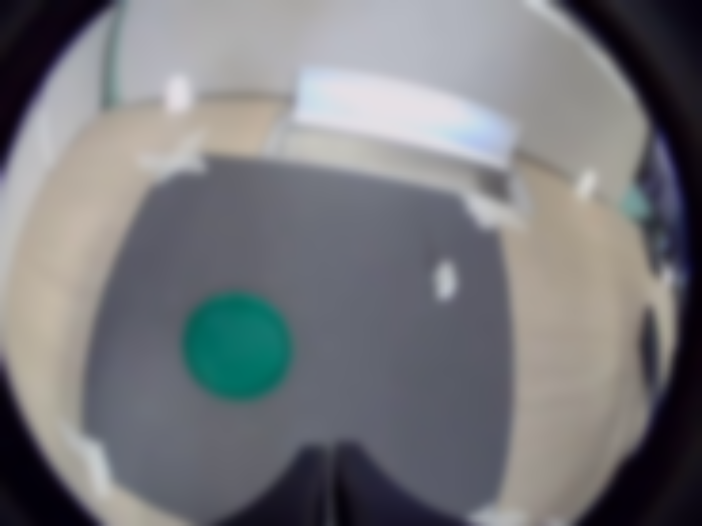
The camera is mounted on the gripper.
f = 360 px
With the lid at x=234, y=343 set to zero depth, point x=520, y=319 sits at 2.1 inches.
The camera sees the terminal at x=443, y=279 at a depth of 11.7 inches.
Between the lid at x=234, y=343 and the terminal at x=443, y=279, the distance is 7.0 inches.
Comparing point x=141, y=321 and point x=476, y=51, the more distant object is point x=476, y=51.
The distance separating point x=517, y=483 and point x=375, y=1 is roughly 20.9 inches.
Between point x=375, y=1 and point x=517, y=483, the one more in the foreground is point x=517, y=483.
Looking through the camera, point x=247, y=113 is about 16.3 inches away.
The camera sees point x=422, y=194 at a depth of 14.6 inches.
